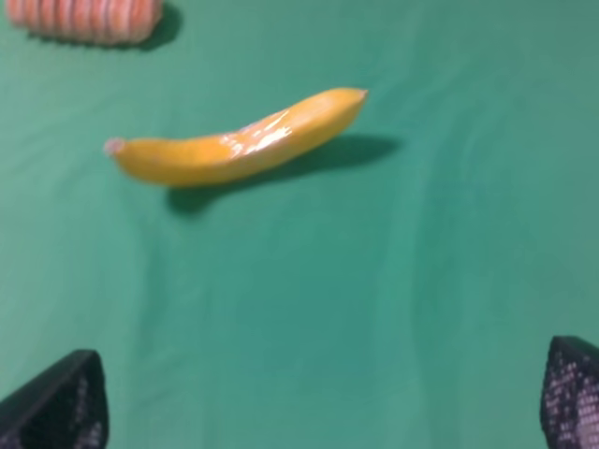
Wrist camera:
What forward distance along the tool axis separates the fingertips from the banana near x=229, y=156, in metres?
Approximately 0.311 m
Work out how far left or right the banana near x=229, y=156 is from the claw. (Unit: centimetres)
4.6 cm to the left
